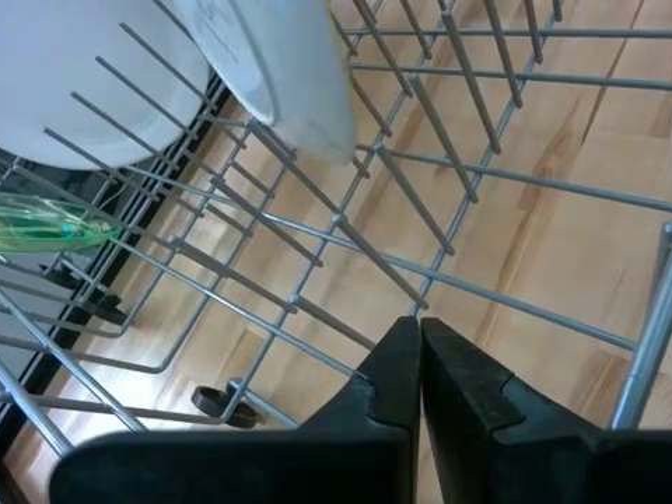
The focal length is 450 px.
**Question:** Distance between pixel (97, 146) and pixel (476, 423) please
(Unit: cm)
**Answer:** Just about 39 cm.

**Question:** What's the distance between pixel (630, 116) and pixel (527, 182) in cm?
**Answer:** Straight line: 7 cm.

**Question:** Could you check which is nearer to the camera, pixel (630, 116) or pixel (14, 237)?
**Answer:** Should be pixel (630, 116).

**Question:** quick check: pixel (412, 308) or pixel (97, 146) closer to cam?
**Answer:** It's pixel (412, 308).

